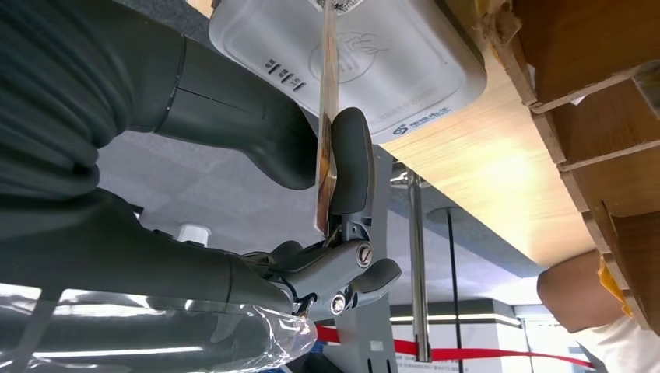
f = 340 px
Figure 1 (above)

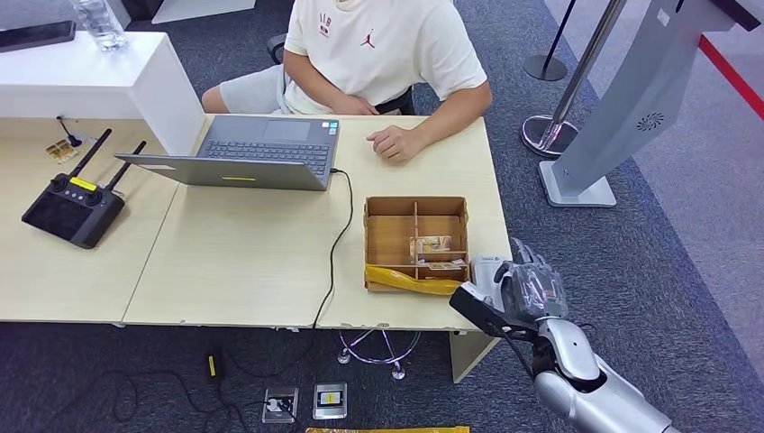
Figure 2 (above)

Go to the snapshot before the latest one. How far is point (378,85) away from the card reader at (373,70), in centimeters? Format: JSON {"result_cm": 1.1}
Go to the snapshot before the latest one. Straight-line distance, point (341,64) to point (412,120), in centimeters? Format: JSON {"result_cm": 6.0}
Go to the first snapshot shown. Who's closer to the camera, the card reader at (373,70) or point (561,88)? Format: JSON {"result": "point (561,88)"}
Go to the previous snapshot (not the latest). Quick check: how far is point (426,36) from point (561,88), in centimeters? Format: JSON {"result_cm": 6.4}
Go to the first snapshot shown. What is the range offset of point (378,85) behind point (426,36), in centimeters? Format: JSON {"result_cm": 2.8}
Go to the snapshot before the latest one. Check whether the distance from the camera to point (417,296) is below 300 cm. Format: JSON {"result": true}
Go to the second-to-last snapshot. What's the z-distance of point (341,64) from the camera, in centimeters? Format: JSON {"result_cm": 16.3}
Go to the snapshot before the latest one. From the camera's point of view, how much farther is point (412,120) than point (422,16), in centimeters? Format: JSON {"result_cm": 6.1}
